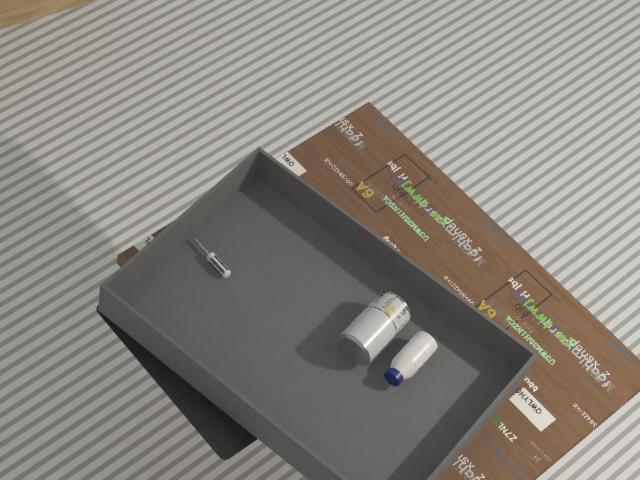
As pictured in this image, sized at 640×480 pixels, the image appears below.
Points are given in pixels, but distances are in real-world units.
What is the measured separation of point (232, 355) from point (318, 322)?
16.2 centimetres

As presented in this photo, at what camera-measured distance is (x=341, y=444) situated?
2.34 meters

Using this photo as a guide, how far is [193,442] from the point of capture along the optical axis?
3007 millimetres

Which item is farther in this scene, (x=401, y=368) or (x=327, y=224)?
(x=327, y=224)

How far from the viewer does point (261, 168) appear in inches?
101.93

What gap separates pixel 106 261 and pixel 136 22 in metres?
0.71

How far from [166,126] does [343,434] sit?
4.286 ft

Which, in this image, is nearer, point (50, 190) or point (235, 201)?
point (235, 201)

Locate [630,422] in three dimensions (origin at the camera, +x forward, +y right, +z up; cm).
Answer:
(320.4, 67.5, -39.6)

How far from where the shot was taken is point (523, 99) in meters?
3.69

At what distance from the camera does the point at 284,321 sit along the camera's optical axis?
96.68 inches

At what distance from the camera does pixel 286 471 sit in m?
3.00

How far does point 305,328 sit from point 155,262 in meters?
0.28

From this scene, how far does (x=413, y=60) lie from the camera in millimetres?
3704

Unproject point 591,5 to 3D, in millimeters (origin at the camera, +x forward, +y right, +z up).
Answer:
(3921, 722, 623)

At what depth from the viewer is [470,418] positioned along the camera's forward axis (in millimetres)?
2409

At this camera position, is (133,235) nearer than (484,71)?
Yes

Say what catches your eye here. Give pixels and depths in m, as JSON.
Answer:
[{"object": "bottle", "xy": [410, 358], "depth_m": 2.405}]
